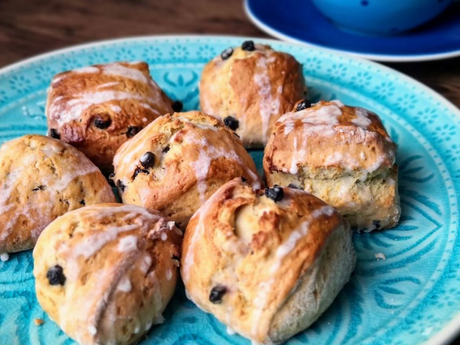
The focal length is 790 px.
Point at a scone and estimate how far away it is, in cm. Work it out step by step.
Pixel: (266, 260)
Endpoints: (181, 258), (355, 261)
Size in the image = sqrt((355 - 181)^2 + (261 - 258)^2) = 174 px
Physical size: about 6.5 cm
Depth = focal length * physical size / size in the image = 790 * 6.5 / 174 = 29.5 cm
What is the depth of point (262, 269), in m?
0.29
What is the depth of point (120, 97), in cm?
38.1
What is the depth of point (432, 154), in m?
0.38
